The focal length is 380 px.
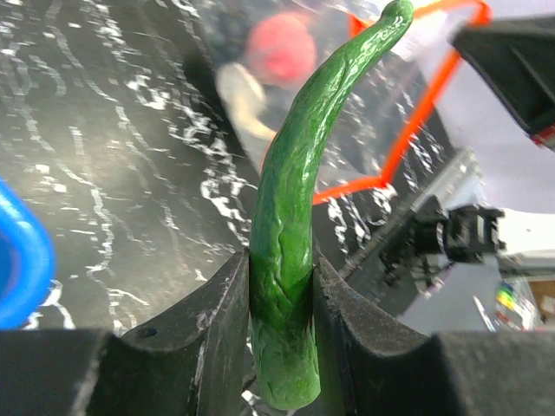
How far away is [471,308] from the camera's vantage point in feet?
2.431

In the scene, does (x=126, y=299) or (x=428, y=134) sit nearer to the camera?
(x=126, y=299)

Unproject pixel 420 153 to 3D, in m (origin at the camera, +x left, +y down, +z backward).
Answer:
(-0.267, -0.101, -0.695)

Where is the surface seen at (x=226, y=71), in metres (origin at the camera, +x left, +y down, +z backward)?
(0.062, -0.167, -0.461)

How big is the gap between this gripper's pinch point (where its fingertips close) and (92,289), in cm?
27.3

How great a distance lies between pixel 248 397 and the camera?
436 millimetres

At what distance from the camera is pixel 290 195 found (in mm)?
123

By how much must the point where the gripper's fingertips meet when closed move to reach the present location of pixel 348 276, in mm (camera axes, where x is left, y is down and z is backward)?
(-103, 81, -398)

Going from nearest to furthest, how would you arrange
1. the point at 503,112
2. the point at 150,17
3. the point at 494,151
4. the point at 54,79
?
the point at 54,79 → the point at 150,17 → the point at 503,112 → the point at 494,151

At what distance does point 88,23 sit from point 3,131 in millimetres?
136

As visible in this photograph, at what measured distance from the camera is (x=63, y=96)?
1.164 feet

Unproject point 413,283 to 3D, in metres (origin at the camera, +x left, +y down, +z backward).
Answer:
(-0.233, 0.130, -0.635)

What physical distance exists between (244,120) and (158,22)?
14.2cm

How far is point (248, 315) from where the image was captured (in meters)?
0.123

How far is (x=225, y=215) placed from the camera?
441 millimetres

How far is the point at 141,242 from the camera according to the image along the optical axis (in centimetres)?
38.2

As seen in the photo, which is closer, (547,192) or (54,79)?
(54,79)

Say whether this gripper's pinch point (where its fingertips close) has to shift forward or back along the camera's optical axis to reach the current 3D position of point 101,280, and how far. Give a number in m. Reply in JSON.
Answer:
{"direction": "forward", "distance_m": 0.207}

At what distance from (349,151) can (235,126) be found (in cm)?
20.0

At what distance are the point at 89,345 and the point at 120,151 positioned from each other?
14.94 inches

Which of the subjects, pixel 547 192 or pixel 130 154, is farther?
pixel 547 192

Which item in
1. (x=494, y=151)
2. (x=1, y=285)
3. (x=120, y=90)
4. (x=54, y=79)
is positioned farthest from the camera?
(x=494, y=151)

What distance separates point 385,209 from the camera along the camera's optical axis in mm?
615

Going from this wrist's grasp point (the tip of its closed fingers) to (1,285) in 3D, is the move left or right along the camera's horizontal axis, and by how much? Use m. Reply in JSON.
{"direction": "left", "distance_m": 0.176}

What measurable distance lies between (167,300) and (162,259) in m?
0.043

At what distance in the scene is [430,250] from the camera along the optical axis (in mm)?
605

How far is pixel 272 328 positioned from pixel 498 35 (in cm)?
22.6
